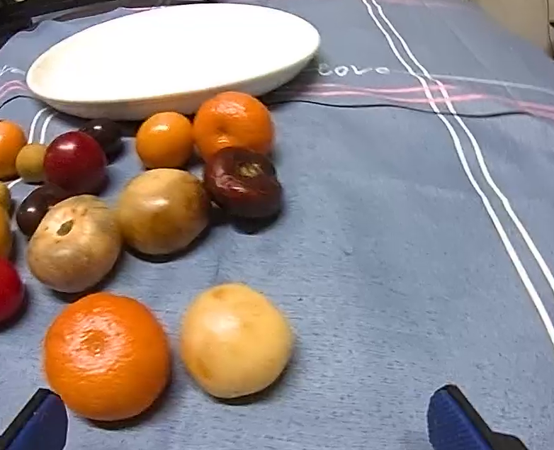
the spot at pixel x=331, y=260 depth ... 0.20m
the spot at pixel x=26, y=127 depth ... 0.30m
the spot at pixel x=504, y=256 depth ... 0.20m
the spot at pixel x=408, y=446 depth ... 0.13m
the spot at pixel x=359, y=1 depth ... 0.54m
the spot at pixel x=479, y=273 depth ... 0.19m
